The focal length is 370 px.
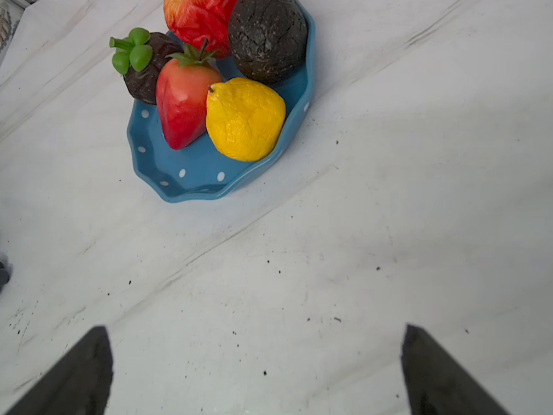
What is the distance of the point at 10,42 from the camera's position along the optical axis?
68.9cm

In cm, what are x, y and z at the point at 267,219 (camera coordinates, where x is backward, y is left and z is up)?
(-27.1, 0.7, -0.6)

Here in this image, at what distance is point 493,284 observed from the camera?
198mm

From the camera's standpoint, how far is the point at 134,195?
0.351m

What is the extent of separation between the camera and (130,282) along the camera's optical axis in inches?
12.78

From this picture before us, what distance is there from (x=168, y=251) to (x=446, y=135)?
22.5cm

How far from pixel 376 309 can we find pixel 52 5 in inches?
27.78

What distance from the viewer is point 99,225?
0.367 meters

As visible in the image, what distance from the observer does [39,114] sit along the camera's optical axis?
50.0 cm

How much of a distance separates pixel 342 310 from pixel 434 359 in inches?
5.68

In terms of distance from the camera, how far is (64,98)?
1.559ft

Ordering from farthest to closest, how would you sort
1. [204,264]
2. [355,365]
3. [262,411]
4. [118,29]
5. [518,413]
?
[118,29] → [204,264] → [262,411] → [355,365] → [518,413]

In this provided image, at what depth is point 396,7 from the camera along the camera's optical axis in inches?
10.11

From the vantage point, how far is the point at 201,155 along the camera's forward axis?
0.308 m

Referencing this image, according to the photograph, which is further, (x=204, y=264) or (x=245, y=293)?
(x=204, y=264)

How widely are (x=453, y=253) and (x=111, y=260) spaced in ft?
0.929

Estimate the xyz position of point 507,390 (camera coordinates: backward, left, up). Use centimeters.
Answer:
(-18.8, -10.4, -7.5)

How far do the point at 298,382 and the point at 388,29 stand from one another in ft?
0.742

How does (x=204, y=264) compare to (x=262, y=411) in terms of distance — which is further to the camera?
(x=204, y=264)

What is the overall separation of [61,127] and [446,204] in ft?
1.509

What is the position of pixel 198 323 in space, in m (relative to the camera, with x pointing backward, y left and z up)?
(-0.280, 0.058, -0.076)

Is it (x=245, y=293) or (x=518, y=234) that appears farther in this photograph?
(x=245, y=293)

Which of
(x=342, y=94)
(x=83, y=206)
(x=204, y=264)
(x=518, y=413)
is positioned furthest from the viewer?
(x=83, y=206)
